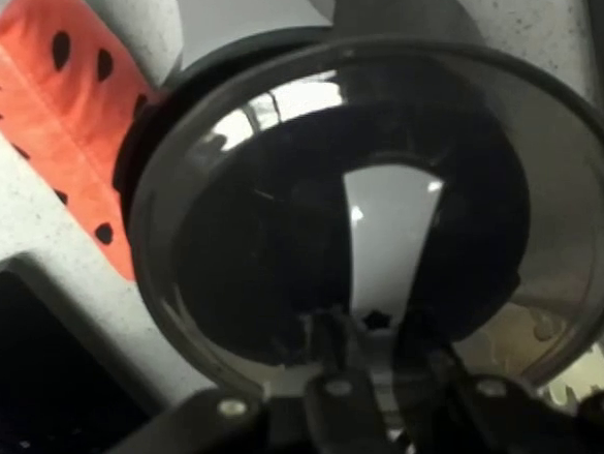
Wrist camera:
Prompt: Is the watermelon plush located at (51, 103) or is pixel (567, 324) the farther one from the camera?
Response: The watermelon plush located at (51, 103).

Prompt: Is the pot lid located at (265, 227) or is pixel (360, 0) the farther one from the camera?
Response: Pixel (360, 0).

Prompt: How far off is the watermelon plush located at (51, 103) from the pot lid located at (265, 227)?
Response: 9.5 centimetres.

